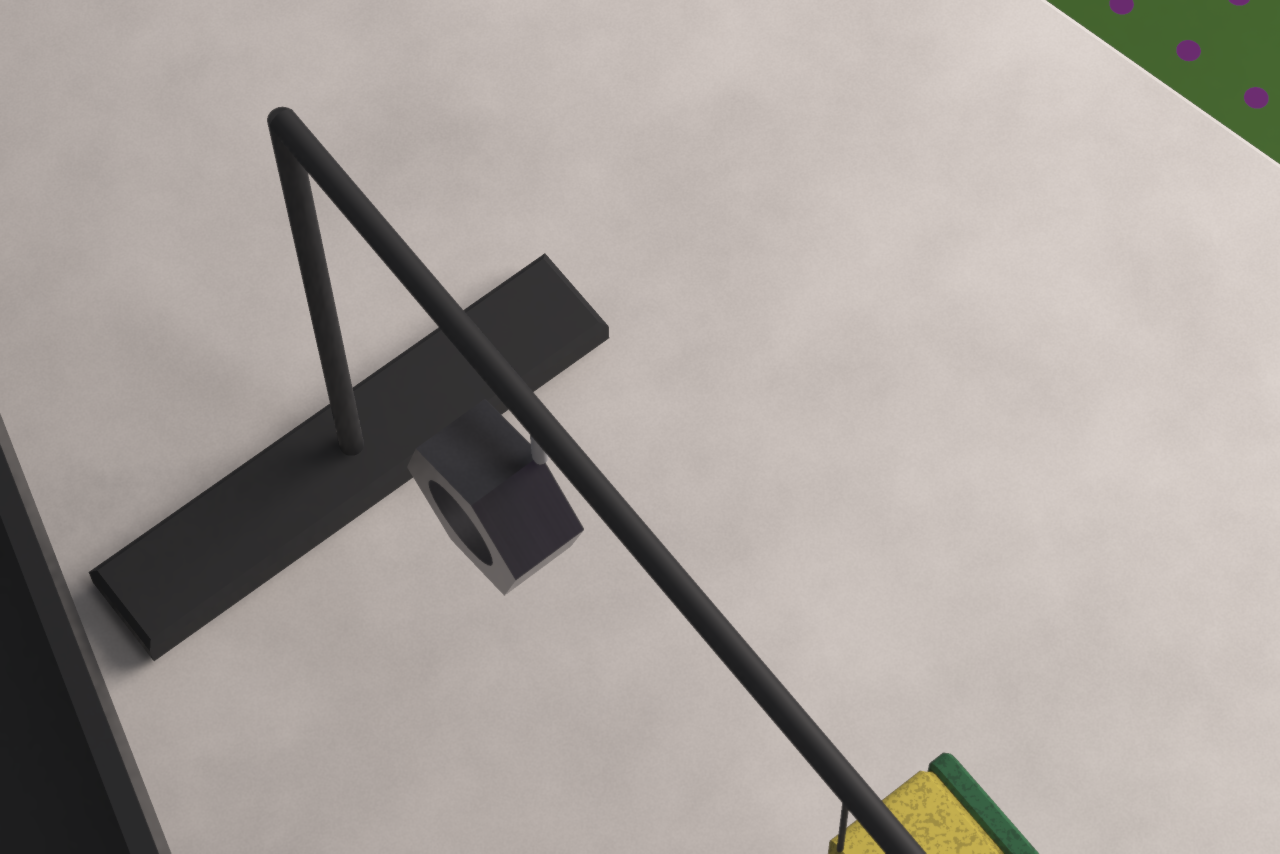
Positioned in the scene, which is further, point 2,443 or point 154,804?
point 154,804

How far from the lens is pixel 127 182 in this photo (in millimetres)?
1052

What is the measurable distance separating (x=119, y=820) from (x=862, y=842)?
16.7 cm

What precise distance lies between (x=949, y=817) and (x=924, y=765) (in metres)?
0.168

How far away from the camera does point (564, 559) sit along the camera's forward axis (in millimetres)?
1001

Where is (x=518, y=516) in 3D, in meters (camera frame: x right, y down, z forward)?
(-0.028, 0.021, 0.820)

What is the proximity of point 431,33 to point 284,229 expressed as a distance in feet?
0.256

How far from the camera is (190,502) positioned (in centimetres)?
99.8

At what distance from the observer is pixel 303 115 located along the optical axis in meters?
1.061

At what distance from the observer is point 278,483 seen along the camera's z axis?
99.9cm

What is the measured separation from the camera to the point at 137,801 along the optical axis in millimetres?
795

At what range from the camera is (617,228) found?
1.044 meters

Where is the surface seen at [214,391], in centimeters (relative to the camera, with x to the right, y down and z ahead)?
(-12.2, -1.0, 102.4)

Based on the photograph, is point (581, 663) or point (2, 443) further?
point (581, 663)

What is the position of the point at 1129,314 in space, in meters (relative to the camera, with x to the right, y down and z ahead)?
(0.142, -0.033, 1.030)

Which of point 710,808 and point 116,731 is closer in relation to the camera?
point 116,731

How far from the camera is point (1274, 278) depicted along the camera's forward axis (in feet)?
3.393

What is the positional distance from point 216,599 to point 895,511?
7.55 inches

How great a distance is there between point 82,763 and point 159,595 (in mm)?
51

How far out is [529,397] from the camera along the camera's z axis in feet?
2.622
